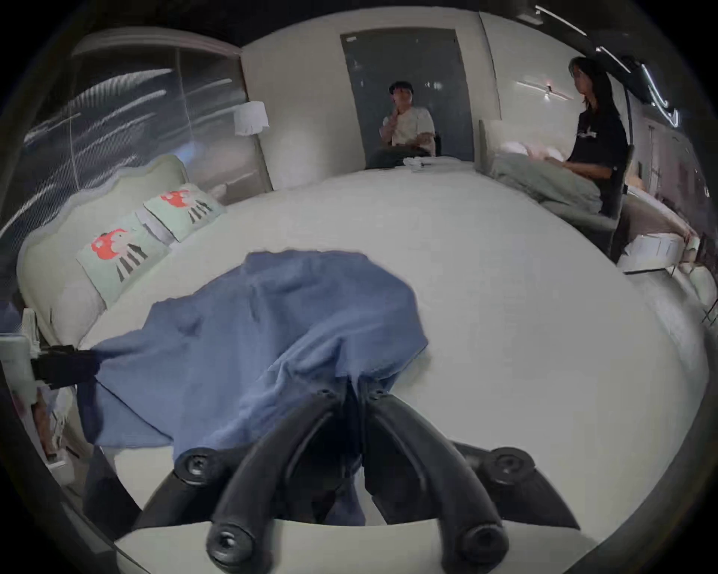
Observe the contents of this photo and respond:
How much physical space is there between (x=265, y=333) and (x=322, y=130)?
2.871m

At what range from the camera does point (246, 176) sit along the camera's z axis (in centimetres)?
210.2

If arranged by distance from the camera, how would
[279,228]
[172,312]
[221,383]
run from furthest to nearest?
[279,228]
[172,312]
[221,383]

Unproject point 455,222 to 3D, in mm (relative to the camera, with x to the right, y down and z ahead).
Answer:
(185, -127, 370)

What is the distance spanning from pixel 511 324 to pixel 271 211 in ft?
2.615

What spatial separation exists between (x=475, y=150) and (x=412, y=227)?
283.2 cm

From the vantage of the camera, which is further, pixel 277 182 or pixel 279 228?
pixel 277 182

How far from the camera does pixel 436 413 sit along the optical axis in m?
0.132

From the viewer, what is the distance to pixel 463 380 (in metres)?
0.147

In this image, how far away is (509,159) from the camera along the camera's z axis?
68.8cm

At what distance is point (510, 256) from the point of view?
26.0 cm

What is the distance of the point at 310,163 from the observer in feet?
8.068

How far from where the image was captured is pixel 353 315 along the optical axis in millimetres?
194

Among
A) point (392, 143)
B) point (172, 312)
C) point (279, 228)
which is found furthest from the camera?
point (392, 143)

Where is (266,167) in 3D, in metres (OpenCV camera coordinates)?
(-1.288, -1.673, 2.460)

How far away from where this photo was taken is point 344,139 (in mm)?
2256

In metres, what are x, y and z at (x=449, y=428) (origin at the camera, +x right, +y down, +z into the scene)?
(0.064, 0.100, 0.121)

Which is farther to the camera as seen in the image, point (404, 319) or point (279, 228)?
point (279, 228)

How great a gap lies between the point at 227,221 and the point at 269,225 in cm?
46.1

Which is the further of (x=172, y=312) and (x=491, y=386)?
(x=172, y=312)

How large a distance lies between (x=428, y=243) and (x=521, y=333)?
0.199m

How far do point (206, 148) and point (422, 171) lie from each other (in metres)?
2.082

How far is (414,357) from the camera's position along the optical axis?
165mm
